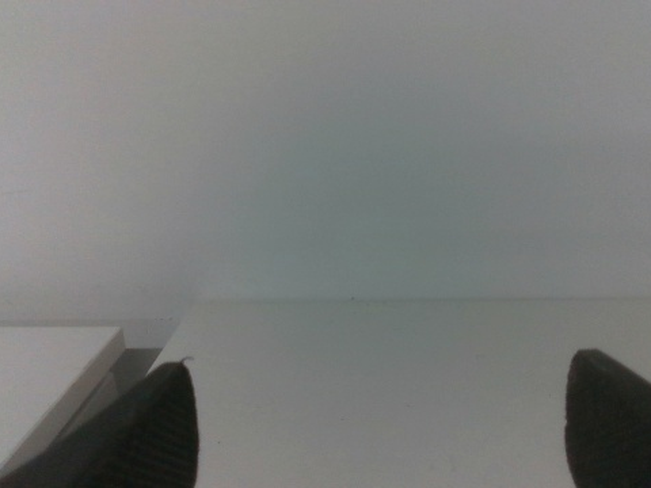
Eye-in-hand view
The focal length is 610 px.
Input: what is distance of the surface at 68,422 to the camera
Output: The camera is 52.2 centimeters from the surface at 68,422.
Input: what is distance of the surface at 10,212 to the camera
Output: The camera is 66.8 centimeters from the surface at 10,212.
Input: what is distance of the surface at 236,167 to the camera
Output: The camera is 62.7 centimeters from the surface at 236,167.
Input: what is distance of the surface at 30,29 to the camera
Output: The camera is 59.8 centimeters from the surface at 30,29.
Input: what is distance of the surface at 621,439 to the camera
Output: The camera is 9.4 centimeters from the surface at 621,439.
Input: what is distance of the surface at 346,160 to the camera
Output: The camera is 61.3 centimeters from the surface at 346,160.
